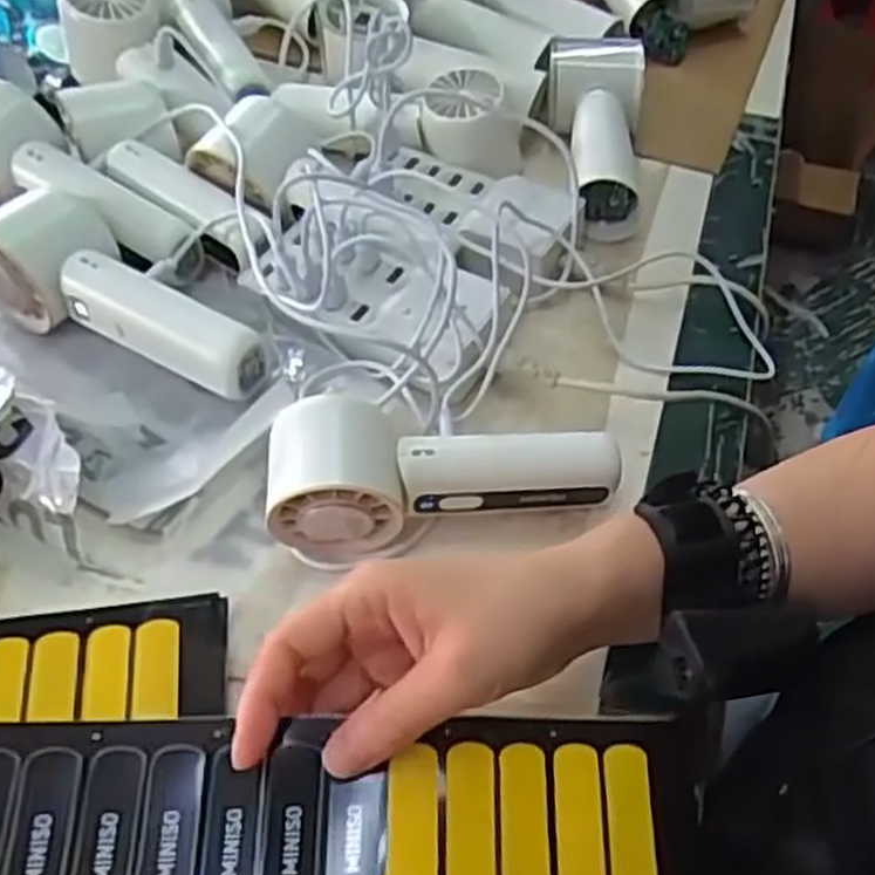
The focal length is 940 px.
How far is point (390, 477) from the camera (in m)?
0.398
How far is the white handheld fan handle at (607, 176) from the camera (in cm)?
58.0
